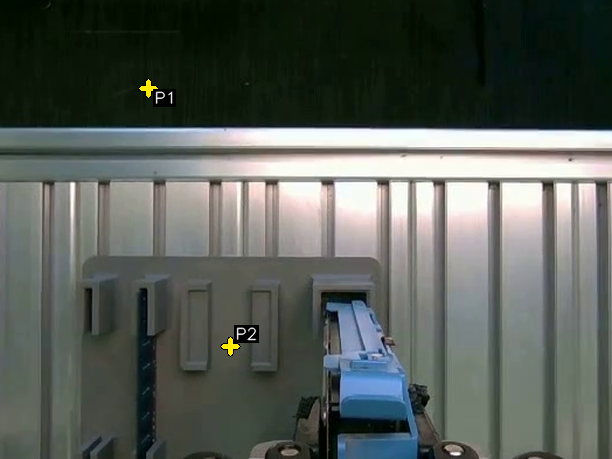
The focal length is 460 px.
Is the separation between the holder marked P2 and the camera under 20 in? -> yes
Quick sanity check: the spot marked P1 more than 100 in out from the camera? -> no
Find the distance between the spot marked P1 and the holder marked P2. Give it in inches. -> 39.5
